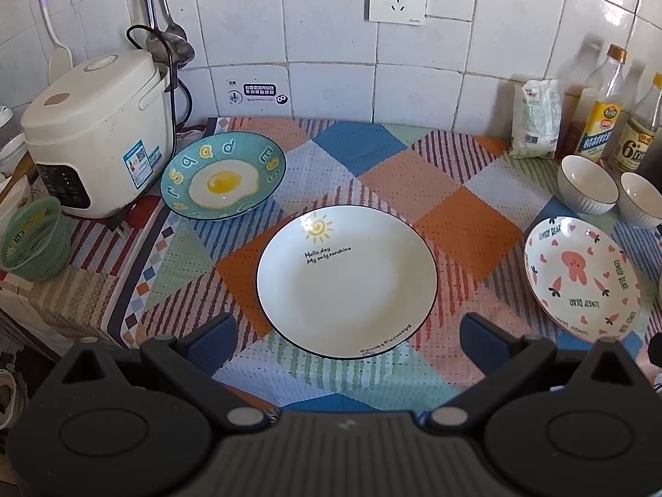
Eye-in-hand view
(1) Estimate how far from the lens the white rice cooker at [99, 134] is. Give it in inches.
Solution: 14.3in
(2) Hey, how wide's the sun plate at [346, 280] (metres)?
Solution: 0.199m
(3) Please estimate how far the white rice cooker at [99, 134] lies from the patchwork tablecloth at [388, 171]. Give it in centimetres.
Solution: 42.9cm
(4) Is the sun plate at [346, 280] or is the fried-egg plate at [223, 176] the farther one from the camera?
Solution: the fried-egg plate
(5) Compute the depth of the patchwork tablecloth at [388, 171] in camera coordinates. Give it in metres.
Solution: 0.532m
